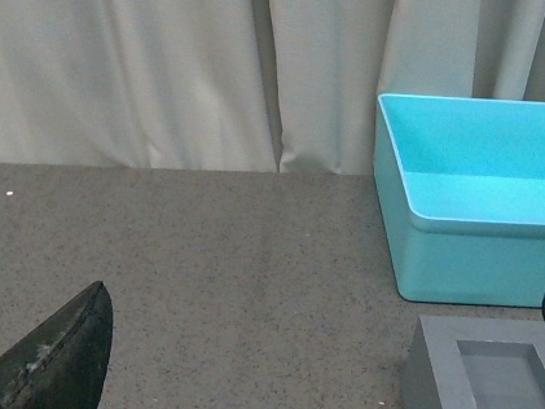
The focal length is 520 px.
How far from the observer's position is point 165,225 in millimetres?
553

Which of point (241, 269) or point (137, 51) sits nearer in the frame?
point (241, 269)

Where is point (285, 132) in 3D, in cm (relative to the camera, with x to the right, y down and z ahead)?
(1.5, -8.4, 60.4)

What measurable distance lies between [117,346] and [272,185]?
279 millimetres

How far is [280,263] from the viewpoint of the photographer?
50.8 centimetres

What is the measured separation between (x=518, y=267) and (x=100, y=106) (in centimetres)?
47.7

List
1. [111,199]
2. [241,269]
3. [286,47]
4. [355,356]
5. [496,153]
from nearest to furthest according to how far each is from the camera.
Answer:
[355,356]
[241,269]
[286,47]
[111,199]
[496,153]

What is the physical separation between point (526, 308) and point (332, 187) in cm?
25.3

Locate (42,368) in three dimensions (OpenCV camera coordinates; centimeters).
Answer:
(-3.3, 2.3, 7.3)

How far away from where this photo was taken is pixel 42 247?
0.516 m

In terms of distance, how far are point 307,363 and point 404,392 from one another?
0.253ft

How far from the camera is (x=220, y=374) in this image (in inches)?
15.70

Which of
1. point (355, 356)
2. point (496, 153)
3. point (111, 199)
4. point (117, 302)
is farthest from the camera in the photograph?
point (496, 153)

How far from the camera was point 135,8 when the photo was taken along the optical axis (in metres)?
0.537

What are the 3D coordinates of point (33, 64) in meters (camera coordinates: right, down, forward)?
(-0.269, -0.158, 0.575)

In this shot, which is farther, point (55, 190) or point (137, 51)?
point (55, 190)

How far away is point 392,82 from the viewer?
1.915ft

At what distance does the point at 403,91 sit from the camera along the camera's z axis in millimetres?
592

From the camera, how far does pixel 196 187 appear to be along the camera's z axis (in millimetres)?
618

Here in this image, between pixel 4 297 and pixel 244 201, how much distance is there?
0.262m

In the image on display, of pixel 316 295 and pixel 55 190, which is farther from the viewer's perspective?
pixel 55 190

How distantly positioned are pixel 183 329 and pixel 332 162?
0.296 m

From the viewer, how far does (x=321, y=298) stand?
0.469 meters
